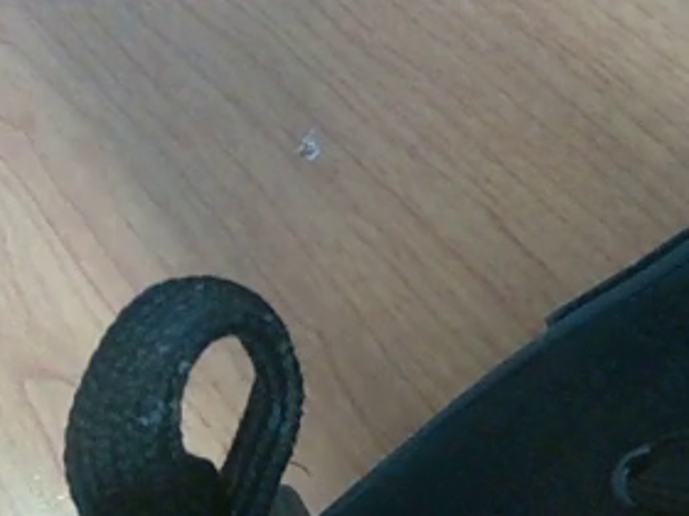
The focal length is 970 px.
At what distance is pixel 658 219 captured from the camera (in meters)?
0.17

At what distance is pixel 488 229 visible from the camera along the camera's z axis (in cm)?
18.1

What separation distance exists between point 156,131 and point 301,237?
4.8 cm

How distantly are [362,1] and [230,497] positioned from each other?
0.501 ft

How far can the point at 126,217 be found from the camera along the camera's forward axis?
21.1cm

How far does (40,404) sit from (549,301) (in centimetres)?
10.6

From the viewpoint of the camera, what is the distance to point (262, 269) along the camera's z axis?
194 millimetres

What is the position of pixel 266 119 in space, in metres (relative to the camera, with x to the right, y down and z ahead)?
(-0.017, -0.030, 0.208)

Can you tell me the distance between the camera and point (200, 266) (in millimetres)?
200

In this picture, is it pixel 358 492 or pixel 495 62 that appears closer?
pixel 358 492

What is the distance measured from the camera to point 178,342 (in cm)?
7.0

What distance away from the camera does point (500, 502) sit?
0.13 meters

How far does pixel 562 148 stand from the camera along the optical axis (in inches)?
7.19

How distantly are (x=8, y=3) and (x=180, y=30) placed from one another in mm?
61

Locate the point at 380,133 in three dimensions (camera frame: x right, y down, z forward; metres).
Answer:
(0.007, -0.025, 0.197)

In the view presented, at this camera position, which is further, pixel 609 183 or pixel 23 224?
pixel 23 224

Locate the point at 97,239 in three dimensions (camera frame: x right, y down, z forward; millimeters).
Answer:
(-55, -4, 211)

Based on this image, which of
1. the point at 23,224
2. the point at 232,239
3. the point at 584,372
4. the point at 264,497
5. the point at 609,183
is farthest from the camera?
the point at 23,224

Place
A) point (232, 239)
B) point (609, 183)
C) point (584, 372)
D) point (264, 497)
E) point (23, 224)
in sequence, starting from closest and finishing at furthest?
point (264, 497) < point (584, 372) < point (609, 183) < point (232, 239) < point (23, 224)

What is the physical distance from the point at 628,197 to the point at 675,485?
0.237 feet

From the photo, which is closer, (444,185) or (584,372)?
(584,372)

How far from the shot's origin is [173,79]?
0.726 ft

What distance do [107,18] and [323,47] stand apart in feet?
0.21
